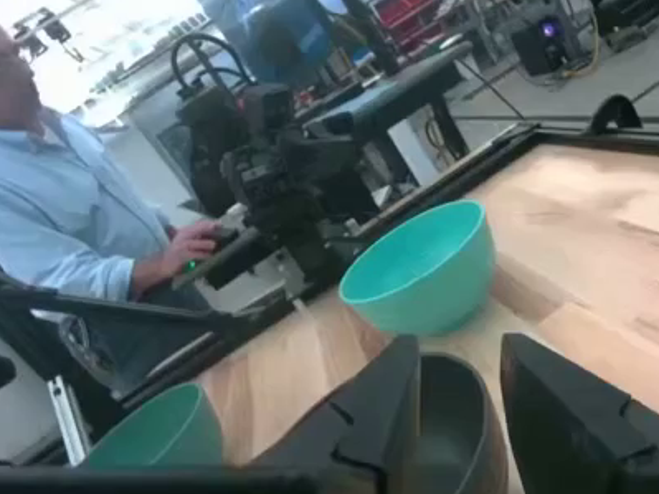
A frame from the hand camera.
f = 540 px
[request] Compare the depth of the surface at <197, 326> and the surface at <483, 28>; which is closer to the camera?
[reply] surface at <197, 326>
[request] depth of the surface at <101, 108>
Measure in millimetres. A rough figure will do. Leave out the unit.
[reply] 4436
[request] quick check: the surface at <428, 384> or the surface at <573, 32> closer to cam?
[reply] surface at <428, 384>
